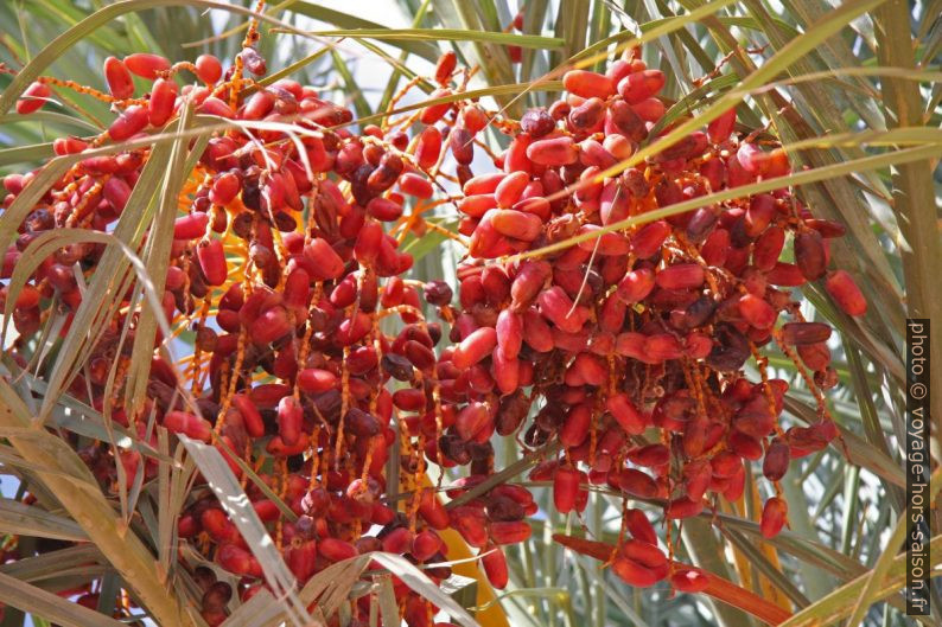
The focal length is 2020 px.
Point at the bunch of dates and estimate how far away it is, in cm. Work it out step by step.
Pixel: (637, 311)
Edges: (587, 72), (673, 570)
Size in pixels = √((673 - 587)² + (570 - 72)²) = 505 px
Actual size ≈ 38.0 cm
Distance = focal length · actual size / size in pixels = 2020 · 38.0 / 505 = 152.0 cm
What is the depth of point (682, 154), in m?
1.49
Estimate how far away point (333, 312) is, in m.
1.55
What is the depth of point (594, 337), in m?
1.49
